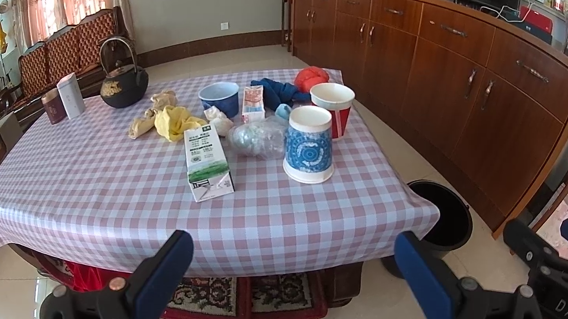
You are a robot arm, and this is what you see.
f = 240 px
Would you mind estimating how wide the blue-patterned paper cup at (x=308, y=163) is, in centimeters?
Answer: 5.7 centimeters
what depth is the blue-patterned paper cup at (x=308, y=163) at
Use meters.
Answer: 0.299 meters
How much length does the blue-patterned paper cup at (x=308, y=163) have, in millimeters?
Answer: 101 millimeters
